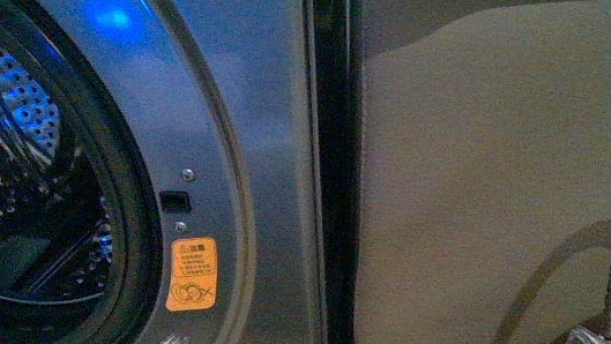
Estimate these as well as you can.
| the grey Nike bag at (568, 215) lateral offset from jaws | Not in frame |
